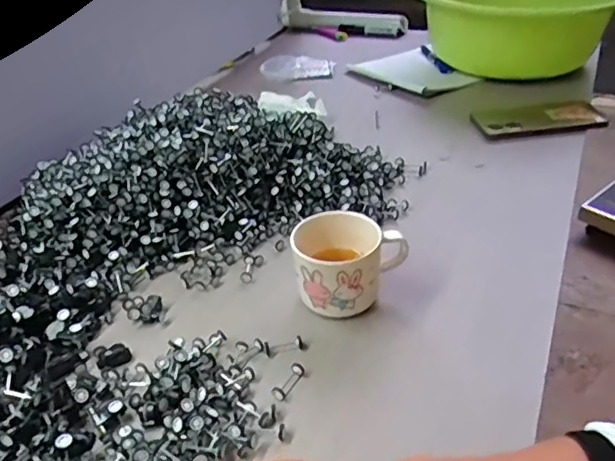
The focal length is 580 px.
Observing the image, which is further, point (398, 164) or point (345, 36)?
point (345, 36)

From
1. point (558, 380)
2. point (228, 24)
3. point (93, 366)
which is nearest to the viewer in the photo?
point (93, 366)

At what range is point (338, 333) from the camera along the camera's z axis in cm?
48.2

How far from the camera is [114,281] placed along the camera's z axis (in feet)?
1.733

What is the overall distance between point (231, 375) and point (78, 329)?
127 millimetres

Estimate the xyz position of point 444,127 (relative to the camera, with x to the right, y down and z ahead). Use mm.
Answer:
(178, -134, 752)

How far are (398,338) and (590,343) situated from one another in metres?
1.038

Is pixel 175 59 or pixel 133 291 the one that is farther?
pixel 175 59

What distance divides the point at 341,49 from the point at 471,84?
0.319 m

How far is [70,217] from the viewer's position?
545 mm

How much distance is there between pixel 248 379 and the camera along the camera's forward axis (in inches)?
16.92

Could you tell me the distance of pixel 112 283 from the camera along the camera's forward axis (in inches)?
20.77

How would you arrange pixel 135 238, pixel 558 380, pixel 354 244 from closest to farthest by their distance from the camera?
pixel 354 244, pixel 135 238, pixel 558 380

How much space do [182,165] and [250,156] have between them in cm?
7.0

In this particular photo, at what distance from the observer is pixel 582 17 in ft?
2.463

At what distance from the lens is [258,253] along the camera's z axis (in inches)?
22.30

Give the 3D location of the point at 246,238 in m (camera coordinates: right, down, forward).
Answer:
(-0.060, 0.007, 0.566)

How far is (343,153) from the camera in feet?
2.068

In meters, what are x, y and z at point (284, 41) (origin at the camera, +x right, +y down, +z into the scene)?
(-0.046, -0.375, 1.145)

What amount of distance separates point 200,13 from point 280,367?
2.756ft

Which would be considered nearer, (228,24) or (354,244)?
(354,244)

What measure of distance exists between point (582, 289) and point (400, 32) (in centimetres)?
85.8

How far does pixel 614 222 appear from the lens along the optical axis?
1.610 metres
